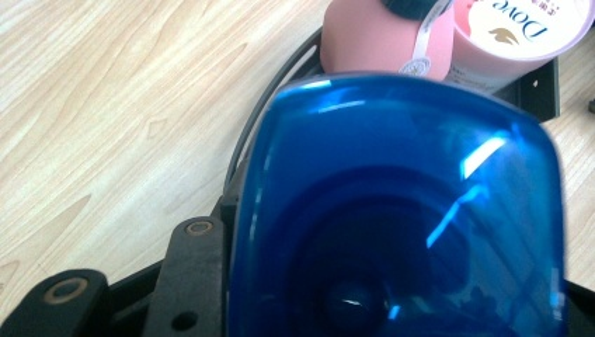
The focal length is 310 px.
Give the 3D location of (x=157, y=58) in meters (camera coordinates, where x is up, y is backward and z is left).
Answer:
(0.094, -0.257, 0.119)

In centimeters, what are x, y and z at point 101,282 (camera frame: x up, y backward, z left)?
(-2.2, -5.8, 3.7)

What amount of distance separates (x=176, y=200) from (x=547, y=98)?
0.932ft

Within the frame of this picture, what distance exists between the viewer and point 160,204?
23.9cm

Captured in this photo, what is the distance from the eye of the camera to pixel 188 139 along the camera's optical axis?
247 millimetres

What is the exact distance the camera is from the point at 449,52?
0.169 meters

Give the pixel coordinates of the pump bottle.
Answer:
(379, 38)

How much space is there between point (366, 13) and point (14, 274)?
12.12 inches

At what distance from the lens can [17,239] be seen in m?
0.236

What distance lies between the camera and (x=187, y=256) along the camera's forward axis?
6.5 cm

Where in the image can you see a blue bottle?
[400, 211]

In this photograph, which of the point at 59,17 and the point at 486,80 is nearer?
the point at 486,80

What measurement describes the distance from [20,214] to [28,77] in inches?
4.50

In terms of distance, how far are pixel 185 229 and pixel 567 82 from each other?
0.318 meters

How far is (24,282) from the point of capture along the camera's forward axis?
23.2 centimetres

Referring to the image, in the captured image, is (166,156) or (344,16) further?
(166,156)

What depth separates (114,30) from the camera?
0.859 ft

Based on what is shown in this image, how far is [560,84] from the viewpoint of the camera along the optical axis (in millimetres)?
250
